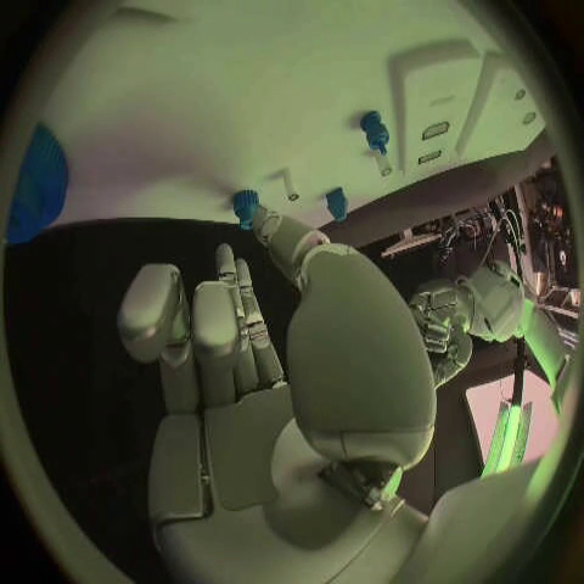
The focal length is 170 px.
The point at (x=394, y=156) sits 10.7 cm from the camera.
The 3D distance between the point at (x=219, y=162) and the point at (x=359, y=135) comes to 9.3 cm.
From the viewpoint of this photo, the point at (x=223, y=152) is 7.6 cm away.
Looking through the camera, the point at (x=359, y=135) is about 8.6 cm away.
